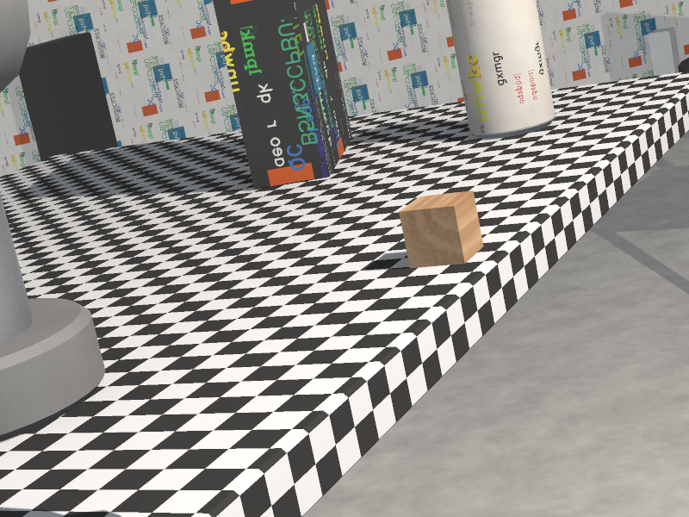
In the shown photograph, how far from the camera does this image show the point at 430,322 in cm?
65.9

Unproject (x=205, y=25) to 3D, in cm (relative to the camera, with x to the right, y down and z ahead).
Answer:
(-38.6, -64.6, 397.9)

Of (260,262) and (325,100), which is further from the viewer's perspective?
(325,100)

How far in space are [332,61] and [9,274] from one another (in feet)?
1.91

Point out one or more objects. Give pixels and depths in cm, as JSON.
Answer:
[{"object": "block", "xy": [441, 229], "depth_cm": 74.2}]

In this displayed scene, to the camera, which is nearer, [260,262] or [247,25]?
[260,262]

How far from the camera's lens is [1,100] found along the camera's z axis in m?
3.90

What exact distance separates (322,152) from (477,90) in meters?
0.13

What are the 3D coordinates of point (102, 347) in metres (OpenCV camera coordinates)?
(-0.123, 0.045, 0.726)

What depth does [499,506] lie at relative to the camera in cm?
199.1

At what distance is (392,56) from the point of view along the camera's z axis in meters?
4.11

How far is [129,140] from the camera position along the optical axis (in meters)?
3.99

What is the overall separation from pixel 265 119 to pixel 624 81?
342 millimetres

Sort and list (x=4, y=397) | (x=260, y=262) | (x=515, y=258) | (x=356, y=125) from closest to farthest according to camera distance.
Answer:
(x=4, y=397)
(x=515, y=258)
(x=260, y=262)
(x=356, y=125)

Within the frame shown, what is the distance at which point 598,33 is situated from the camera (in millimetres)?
4226

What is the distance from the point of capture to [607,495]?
1.96m

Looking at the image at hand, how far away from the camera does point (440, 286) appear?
2.327ft

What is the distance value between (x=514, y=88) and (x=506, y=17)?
0.171ft
